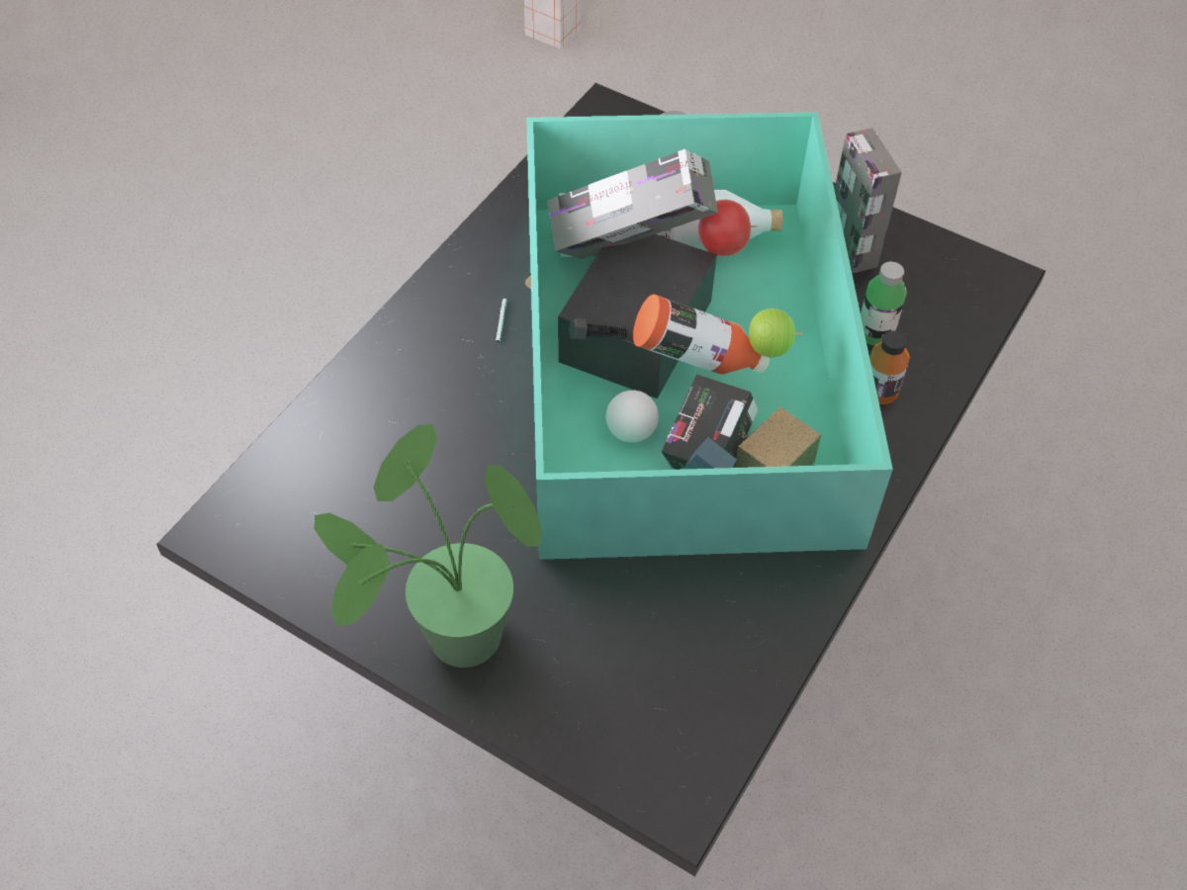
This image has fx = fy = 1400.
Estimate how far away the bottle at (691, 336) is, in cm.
182.6
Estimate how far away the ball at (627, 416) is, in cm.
172.3
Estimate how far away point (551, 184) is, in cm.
199.5
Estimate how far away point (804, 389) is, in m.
1.847
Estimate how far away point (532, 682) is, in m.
1.594
